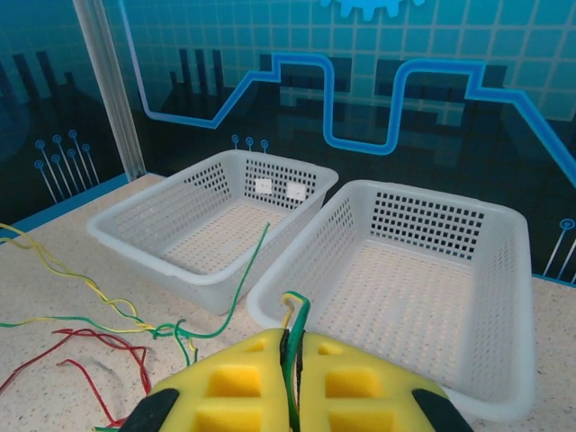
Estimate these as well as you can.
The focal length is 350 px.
the spot at <4, 177> vs the spot at <380, 50>, which is further away The spot at <4, 177>
Give the depth of the spot at <305, 211> relative to the camera. 52.6 cm
Say which is more distant from the camera: the spot at <192, 129> or the spot at <444, 312>. The spot at <192, 129>
Does the spot at <200, 319> sit beyond the 20 cm mark from the camera? Yes
Checking: how far is the spot at <489, 217> from my camera right now? 51.2 cm
